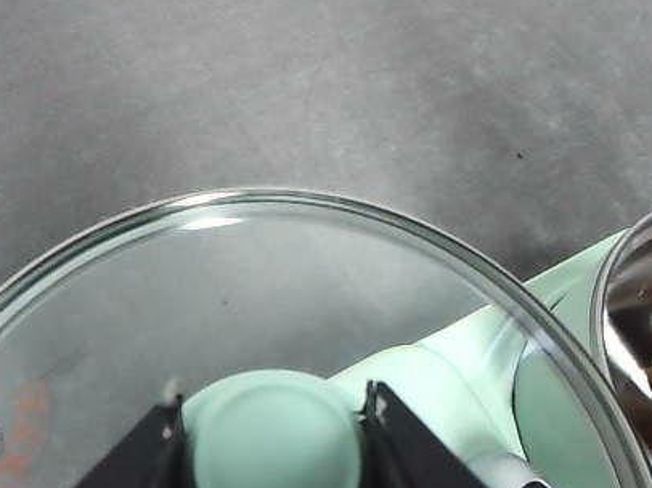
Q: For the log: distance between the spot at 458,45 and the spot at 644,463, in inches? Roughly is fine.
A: about 17 inches
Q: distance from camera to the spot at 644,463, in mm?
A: about 152 millimetres
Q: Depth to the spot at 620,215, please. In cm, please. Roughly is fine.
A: about 49 centimetres
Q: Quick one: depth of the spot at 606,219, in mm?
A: about 489 millimetres
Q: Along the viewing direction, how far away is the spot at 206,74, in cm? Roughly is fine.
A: about 50 centimetres
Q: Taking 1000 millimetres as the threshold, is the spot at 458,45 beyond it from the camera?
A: no
